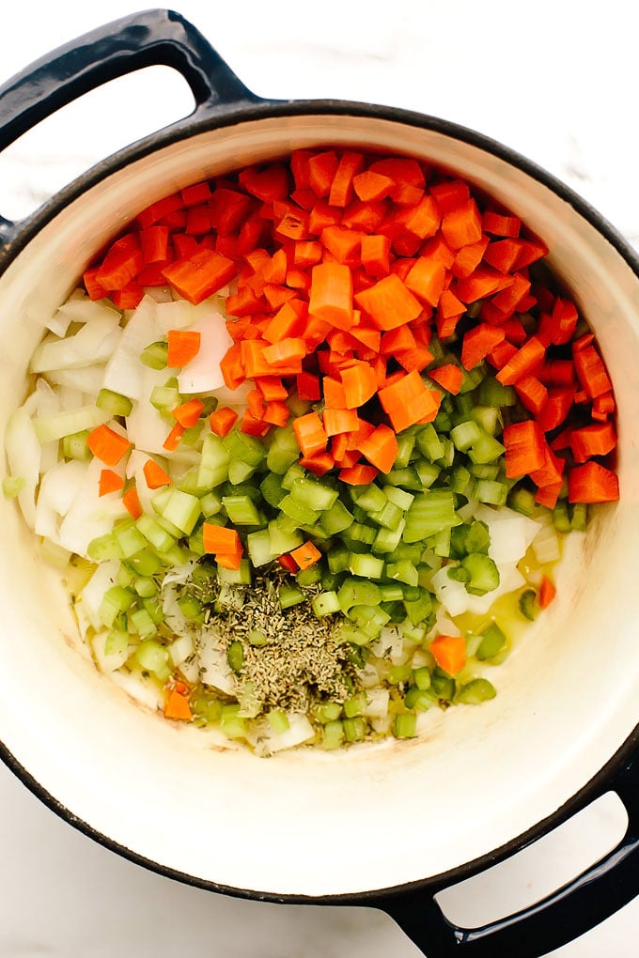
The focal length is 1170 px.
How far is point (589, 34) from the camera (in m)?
0.389
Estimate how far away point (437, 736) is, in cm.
39.7
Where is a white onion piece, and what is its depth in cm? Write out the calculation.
Position in the image: (132, 350)
Edge pixels: (120, 394), (150, 297)
Size in the image = sqrt((150 - 120)**2 + (394 - 297)**2) = 102 px
Actual size ~ 3.2 cm
Distance from the camera = focal length * actual size / size in the image = 1170 * 3.2 / 102 = 36.7 cm
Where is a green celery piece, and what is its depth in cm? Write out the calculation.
Position in the image: (430, 515)
Edge pixels: (403, 537), (453, 494)
Size in the image = sqrt((453 - 403)**2 + (537 - 494)**2) = 66 px
Actual size ~ 2.1 cm
Distance from the camera = focal length * actual size / size in the image = 1170 * 2.1 / 66 = 37.2 cm
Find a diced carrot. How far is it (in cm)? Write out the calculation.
Position in the image: (200, 274)
Edge pixels: (167, 282), (236, 267)
Size in the image = sqrt((236 - 167)**2 + (282 - 267)**2) = 71 px
Actual size ~ 2.1 cm
Distance from the camera = focal length * actual size / size in the image = 1170 * 2.1 / 71 = 34.6 cm
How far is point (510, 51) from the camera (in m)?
0.390
